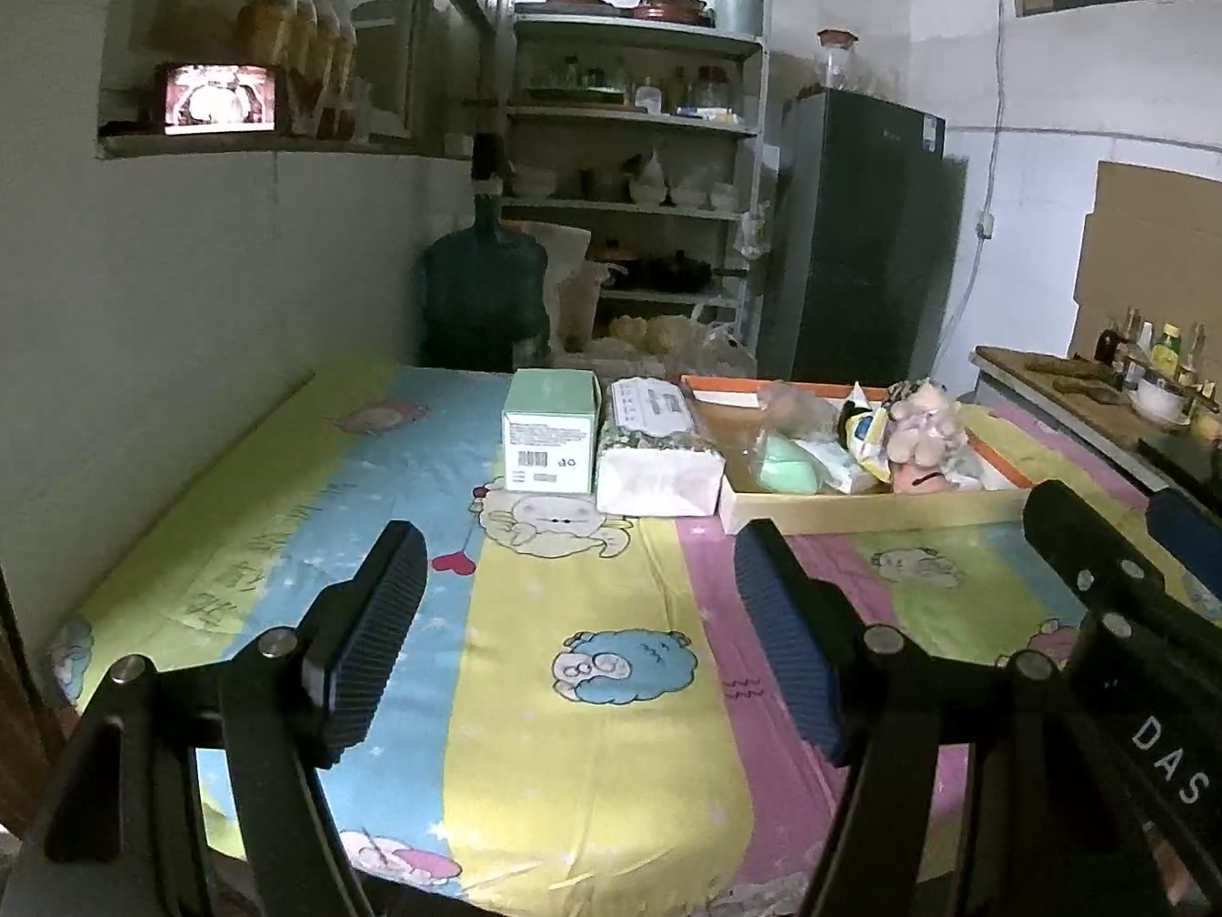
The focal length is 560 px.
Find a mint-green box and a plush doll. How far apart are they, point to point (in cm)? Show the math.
Mint-green box: at (550, 430), depth ≈ 38.9 cm
Plush doll: at (922, 434), depth ≈ 39.4 cm
Gap in the image plane ≈ 29.9 cm
Depth gap = 39.4 − 38.9 = 0.5 cm
Straight-line distance = √(gap in the image plane² + depth gap²) = √(29.9² + 0.5²) = 29.9 cm
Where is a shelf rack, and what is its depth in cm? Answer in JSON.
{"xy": [634, 156], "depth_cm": 220.7}
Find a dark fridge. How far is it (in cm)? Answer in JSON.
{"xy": [859, 236], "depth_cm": 190.5}
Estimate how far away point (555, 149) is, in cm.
219.0
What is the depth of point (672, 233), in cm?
232.3
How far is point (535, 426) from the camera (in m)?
0.389
